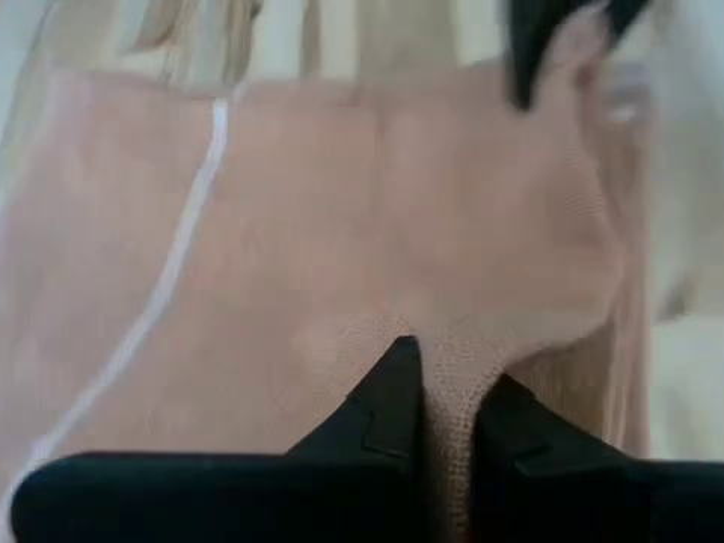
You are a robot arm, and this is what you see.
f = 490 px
**In three-dimensional space, how far apart are the spot at pixel (490, 219) and the spot at pixel (2, 116)?
A) 259 mm
B) 549 mm**
A)

**In three-dimensional space, how far apart are the spot at pixel (276, 338) and the spot at pixel (94, 368)?
A) 148 mm
B) 74 mm
C) 296 mm**
B)

**In three-dimensional space, how far apart are the spot at pixel (439, 290) and the spot at pixel (447, 230)?
A) 24 mm
B) 11 mm**
A)

**Compute the depth of the spot at pixel (490, 219) in camera coordinates.
A) 175 mm
B) 314 mm**
A)

**Report the depth value at the spot at pixel (2, 116).
A) 258 mm
B) 130 mm
C) 512 mm**
A)

**Is the spot at pixel (94, 368) more distant from the camera than 270 mm?
A) Yes
B) No**
B)

